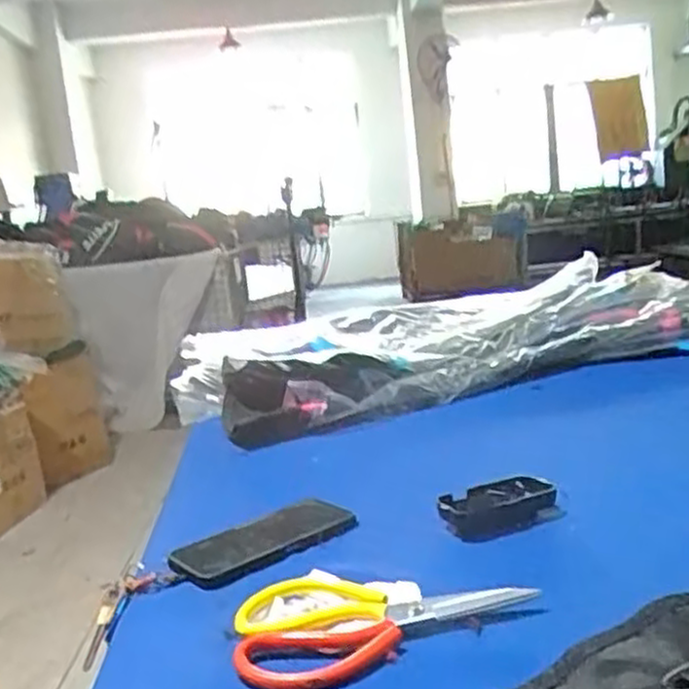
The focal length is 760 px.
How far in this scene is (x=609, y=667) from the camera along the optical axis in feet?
1.512

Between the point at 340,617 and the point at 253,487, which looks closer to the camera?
the point at 340,617

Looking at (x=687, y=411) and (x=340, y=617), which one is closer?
(x=340, y=617)

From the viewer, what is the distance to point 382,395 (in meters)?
1.117

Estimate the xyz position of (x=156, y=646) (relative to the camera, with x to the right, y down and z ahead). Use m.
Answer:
(-0.136, 0.219, 0.553)

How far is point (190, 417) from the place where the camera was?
1211mm

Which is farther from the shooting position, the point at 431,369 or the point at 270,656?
the point at 431,369

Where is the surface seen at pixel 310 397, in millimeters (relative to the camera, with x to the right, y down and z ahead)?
(-46, 74, 1058)

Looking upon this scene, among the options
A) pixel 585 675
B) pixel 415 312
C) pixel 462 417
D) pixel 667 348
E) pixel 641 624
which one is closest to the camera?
pixel 585 675

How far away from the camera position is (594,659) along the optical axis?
471 millimetres

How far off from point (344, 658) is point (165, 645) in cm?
14.0

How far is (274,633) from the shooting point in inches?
20.65

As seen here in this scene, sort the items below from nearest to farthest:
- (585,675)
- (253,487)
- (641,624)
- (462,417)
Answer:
1. (585,675)
2. (641,624)
3. (253,487)
4. (462,417)

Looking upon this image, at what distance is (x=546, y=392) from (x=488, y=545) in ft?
1.850

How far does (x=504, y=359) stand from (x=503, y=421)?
18.7 centimetres

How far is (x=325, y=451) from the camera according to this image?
1.054 meters

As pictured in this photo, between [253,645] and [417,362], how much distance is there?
732 mm

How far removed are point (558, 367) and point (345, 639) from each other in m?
0.810

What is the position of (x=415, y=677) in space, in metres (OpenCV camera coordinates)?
(0.045, 0.213, 0.483)

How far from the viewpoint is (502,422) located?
107.2 cm

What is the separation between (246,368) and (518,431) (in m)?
0.435

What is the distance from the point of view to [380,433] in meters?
1.060

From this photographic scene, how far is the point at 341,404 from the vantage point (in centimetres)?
106.2
